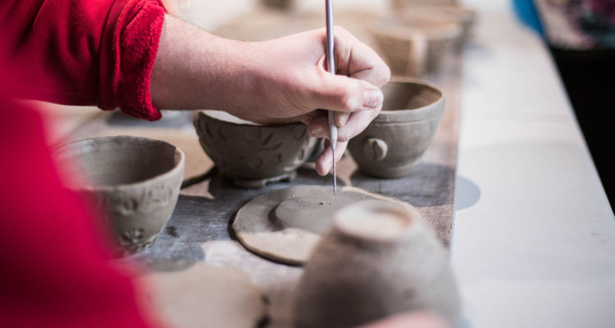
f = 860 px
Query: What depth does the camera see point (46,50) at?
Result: The range from the camera to point (46,50) is 67.0 centimetres.
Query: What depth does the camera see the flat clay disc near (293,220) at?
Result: The range from the camera to the flat clay disc near (293,220) is 65.6 centimetres.
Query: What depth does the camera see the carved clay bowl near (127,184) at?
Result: The range from the camera to the carved clay bowl near (127,184) is 59.2 centimetres.
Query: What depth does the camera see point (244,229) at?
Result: The range from the camera to point (244,229) is 66.3 centimetres.
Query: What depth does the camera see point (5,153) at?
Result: The range from the camera to point (5,153) is 49.6 centimetres.
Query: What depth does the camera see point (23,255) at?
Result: The range from the camera to point (23,255) is 49.8 centimetres.
